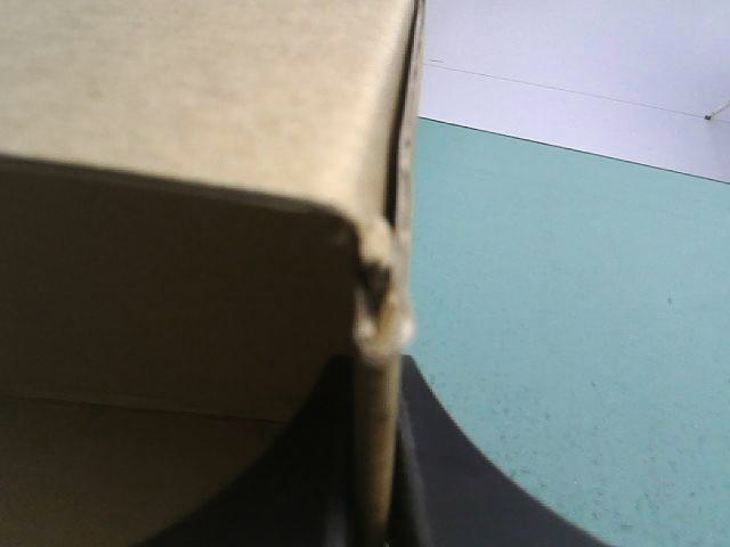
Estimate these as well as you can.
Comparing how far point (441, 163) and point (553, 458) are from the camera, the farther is point (441, 163).
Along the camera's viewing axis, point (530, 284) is fourteen inches out.
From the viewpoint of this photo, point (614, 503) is ten inches away.
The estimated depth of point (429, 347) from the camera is twelve inches.
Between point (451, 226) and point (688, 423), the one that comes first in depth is point (688, 423).
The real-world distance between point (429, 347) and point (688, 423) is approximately five inches.
